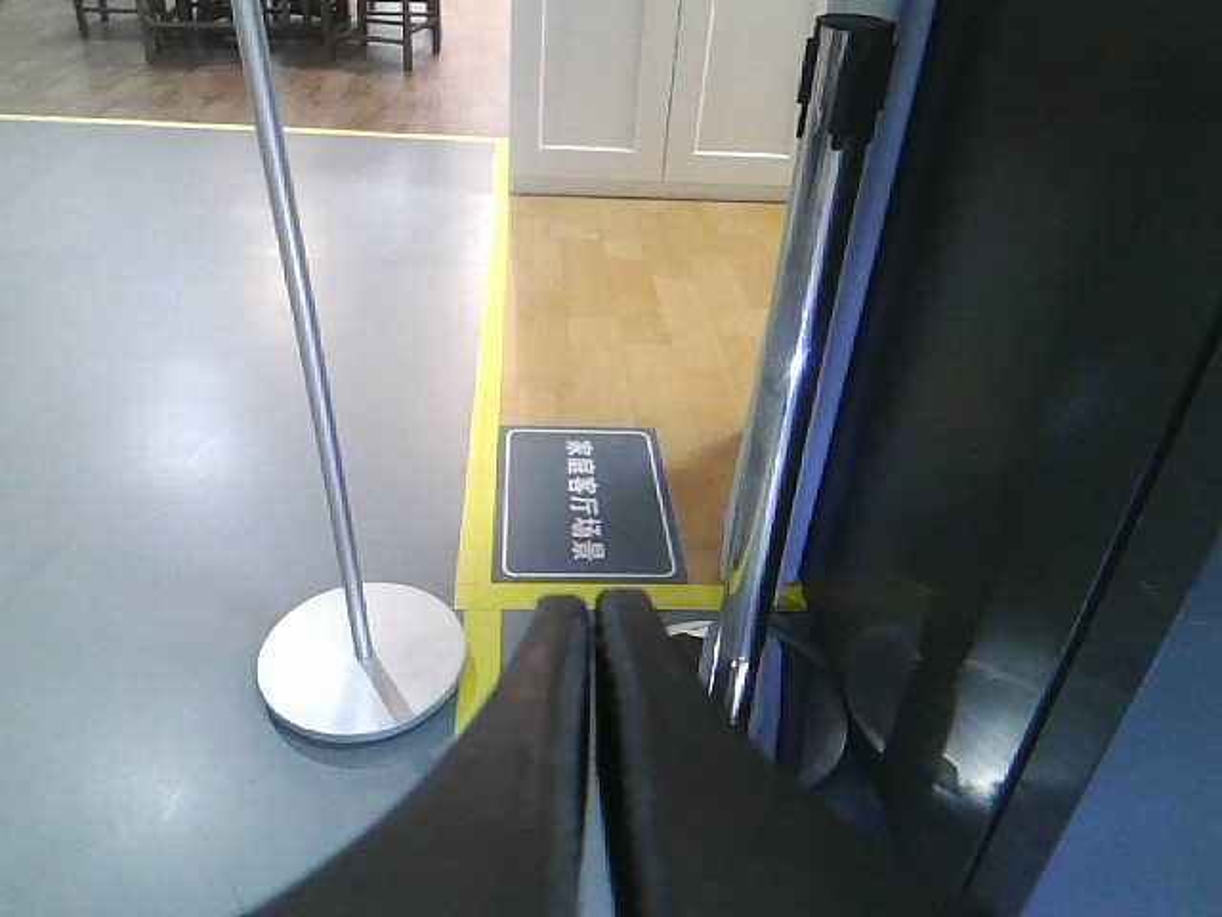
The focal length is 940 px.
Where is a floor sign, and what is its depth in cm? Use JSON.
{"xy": [587, 505], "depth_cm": 164.4}
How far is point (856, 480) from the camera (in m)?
1.225
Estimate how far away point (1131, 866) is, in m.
0.785
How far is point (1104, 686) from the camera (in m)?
0.708
